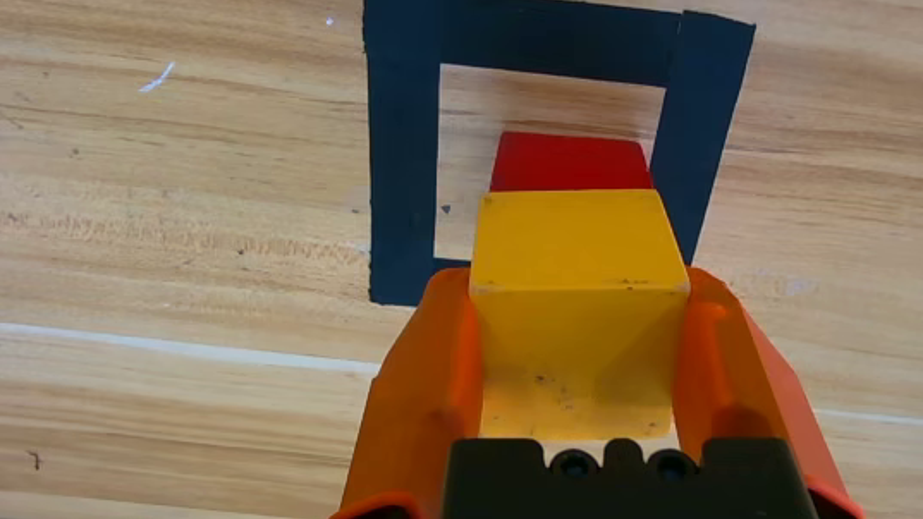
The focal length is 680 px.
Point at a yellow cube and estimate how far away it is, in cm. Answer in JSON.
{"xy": [578, 275], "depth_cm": 12.9}
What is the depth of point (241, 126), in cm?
19.4
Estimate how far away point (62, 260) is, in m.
0.219
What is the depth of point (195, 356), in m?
0.239
